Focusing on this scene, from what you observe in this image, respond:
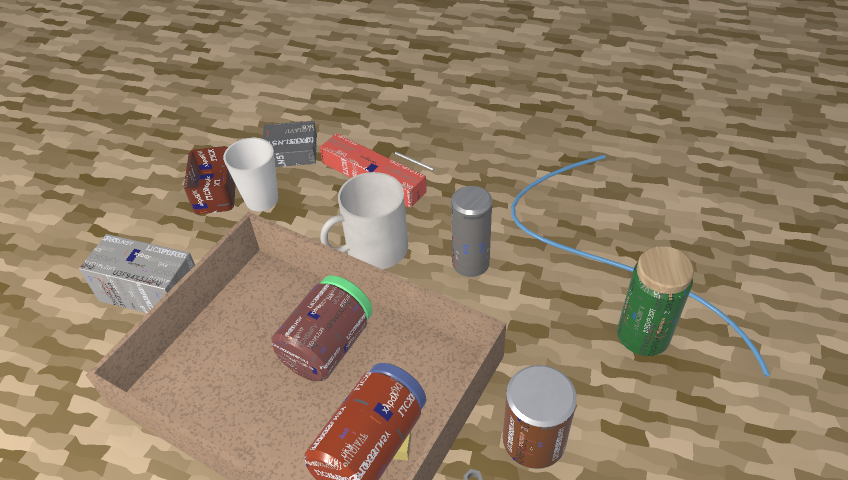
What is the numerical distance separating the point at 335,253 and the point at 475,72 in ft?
1.787

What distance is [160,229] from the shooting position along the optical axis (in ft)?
3.604

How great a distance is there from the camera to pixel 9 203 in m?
1.150

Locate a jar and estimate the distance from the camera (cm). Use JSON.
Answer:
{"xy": [655, 300], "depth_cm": 82.7}

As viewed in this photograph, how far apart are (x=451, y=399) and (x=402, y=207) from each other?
0.869 feet

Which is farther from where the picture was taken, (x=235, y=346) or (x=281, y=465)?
(x=235, y=346)

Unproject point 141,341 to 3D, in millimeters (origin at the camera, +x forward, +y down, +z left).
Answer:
(899, 127, 353)

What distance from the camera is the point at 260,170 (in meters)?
1.047

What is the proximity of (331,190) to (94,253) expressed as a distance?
1.168 ft

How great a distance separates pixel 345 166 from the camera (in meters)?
1.145

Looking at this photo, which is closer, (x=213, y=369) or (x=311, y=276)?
(x=213, y=369)

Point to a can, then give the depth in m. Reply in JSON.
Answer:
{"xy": [471, 230], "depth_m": 0.935}

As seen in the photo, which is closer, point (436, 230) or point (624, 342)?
point (624, 342)

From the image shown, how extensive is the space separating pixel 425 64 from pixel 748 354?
768 mm

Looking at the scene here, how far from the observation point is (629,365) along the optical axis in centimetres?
90.8

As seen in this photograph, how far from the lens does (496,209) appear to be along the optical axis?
1098mm

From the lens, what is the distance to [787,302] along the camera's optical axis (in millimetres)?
963

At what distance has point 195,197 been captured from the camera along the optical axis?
1090 mm

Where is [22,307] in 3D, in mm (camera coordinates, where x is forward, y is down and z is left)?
(1009, 95, 563)
